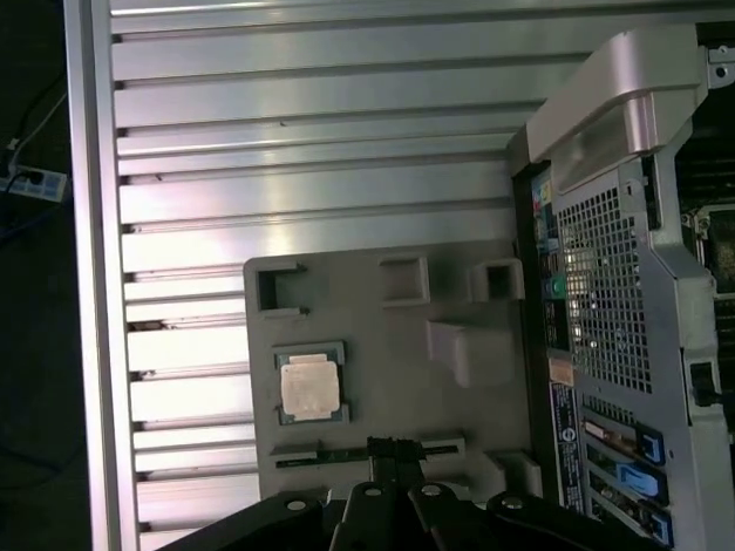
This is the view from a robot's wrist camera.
Does the camera see pixel (733, 108) at a greater distance than pixel (162, 474)?
No.
Compute the depth of pixel (373, 36) in camera coordinates. Measure in m.
From where the picture was taken, pixel (373, 36) is about 0.385 m away.
nearer the camera? pixel (573, 205) or pixel (620, 331)
From the camera's viewpoint, the closer of pixel (573, 205) and pixel (620, 331) is pixel (620, 331).
How far does the camera sit from pixel (487, 495) in m?
The depth of pixel (487, 495) is 0.344 m.
